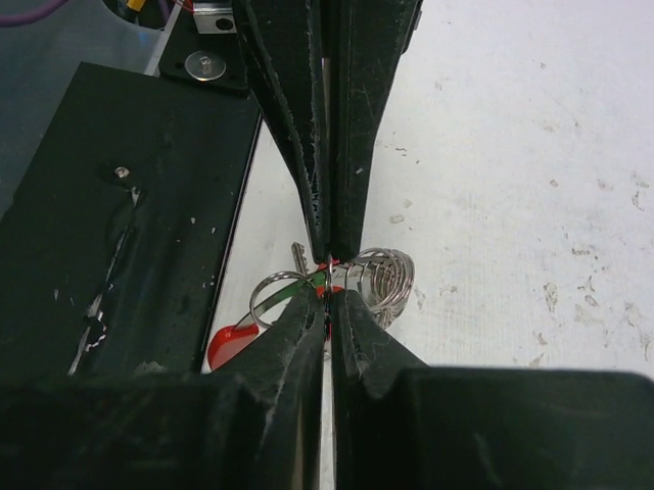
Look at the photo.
Depth-wise, the surface at (68, 183) exceeds the surface at (319, 128) by 167 mm.
Relative to the camera, the surface at (143, 138) sits at a depth of 309 mm.
The surface at (493, 333) lies at roughly 293 mm from the camera.
Measured from the camera, the surface at (436, 102) sits behind the surface at (508, 345) by 82 mm.
The range from the camera to the surface at (63, 96) is 313 mm.
The direct distance between the surface at (319, 128) and the surface at (436, 102) works out to 284 mm.
